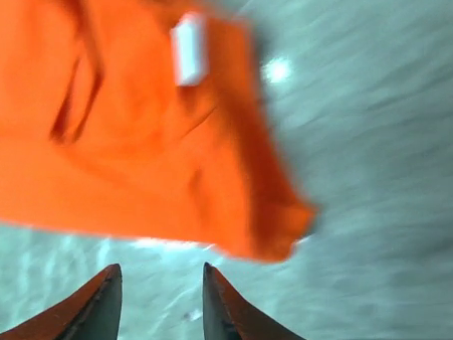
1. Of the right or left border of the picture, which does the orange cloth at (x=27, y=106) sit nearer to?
Left.
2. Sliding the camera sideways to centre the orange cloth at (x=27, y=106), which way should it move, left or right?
Left.
